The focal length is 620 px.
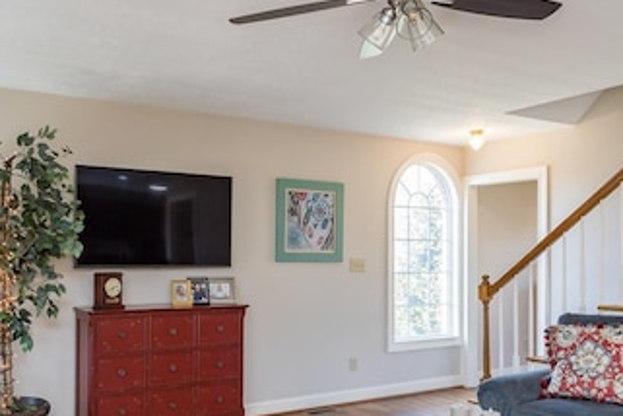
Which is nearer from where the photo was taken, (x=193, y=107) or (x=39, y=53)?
(x=39, y=53)

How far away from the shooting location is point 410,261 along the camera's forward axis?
608cm

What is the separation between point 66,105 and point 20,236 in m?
1.11

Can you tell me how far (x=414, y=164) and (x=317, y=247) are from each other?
140 centimetres

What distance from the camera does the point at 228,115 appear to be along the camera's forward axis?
4.85m

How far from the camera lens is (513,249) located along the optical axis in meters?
7.30

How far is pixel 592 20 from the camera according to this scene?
3.22 m

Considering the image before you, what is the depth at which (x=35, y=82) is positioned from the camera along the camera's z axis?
381cm

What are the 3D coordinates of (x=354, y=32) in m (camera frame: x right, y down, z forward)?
(0.19, -0.84, 3.22)

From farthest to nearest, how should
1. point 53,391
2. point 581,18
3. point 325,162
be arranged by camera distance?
point 325,162, point 53,391, point 581,18

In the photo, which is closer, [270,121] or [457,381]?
[270,121]

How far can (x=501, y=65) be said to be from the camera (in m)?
3.85

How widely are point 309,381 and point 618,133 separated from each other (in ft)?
10.3

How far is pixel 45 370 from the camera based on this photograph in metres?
3.86

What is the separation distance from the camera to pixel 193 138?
4.70m

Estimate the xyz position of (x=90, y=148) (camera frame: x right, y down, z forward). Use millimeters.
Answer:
(-1541, -410, 4199)

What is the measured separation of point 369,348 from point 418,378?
0.67 metres

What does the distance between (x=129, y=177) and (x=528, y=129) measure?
3.48 metres

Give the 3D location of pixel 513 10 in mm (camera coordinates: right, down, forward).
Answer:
(686, -672, 2386)

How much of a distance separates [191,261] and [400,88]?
6.14 ft

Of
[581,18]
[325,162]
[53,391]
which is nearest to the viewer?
[581,18]

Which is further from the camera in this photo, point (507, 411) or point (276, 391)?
point (276, 391)

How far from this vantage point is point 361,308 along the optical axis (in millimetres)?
5571
